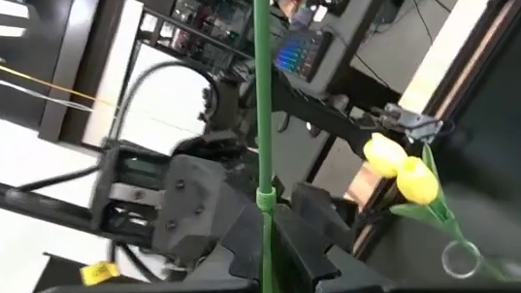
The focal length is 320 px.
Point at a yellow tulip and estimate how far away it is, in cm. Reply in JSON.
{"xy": [416, 179], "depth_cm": 28.0}
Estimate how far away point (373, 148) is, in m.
0.326
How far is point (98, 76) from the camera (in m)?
3.221
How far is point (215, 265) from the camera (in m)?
0.063
